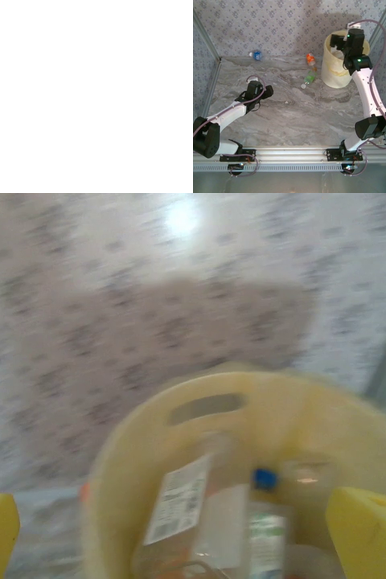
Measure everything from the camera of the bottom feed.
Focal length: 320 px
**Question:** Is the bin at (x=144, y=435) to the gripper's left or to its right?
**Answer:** left

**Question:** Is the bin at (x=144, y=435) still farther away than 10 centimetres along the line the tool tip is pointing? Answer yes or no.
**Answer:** yes

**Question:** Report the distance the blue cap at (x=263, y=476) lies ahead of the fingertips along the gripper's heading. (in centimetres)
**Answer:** 23 centimetres

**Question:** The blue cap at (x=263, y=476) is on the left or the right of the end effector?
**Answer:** right

